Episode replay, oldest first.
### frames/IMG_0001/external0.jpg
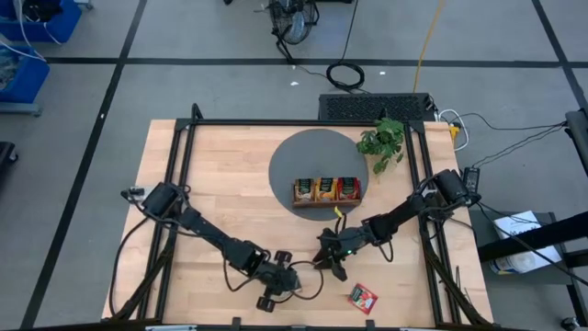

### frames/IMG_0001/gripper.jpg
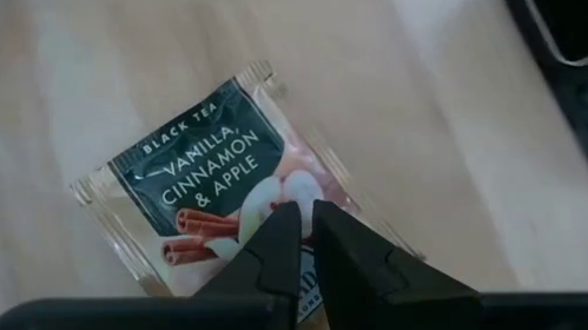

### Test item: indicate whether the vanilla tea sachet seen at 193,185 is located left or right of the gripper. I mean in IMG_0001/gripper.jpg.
left

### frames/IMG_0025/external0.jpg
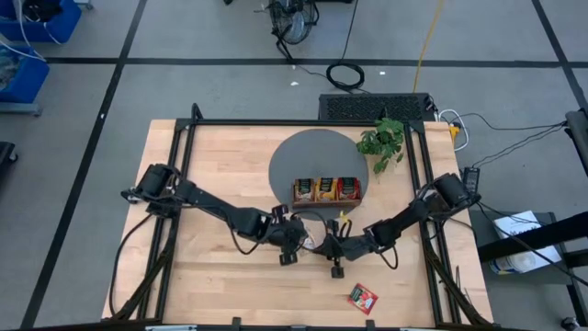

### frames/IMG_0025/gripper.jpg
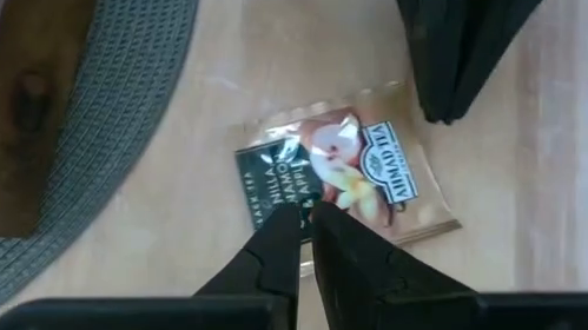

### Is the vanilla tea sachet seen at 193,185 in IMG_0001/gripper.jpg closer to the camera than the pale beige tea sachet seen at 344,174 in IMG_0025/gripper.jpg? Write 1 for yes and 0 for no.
1

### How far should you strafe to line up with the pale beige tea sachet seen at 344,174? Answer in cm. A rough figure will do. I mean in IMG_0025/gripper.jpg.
2 cm to the right

